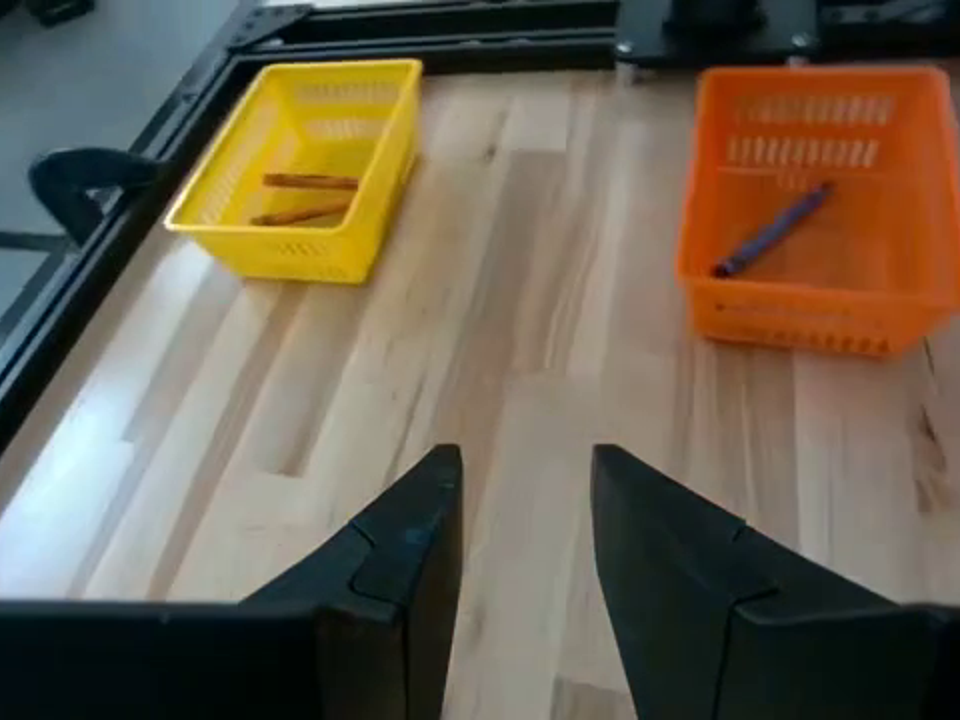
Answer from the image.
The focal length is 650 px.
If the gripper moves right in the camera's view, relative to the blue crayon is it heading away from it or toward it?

toward it

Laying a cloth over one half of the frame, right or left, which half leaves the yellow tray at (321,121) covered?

left

